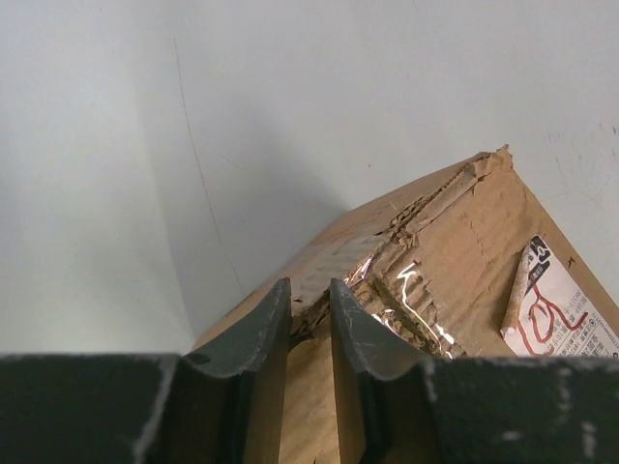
Of pixel column 293, row 333 and pixel column 538, row 205, the more remote from the camera is pixel column 538, row 205.
The box at pixel column 464, row 251 lies at a distance from pixel column 538, row 205 of about five centimetres.
Seen from the camera, the box at pixel column 464, row 251 lies at a depth of seventeen centimetres.
Pixel column 316, row 214 is at a depth of thirty-five centimetres.
Pixel column 528, row 242 appears at a camera distance of eighteen centimetres.
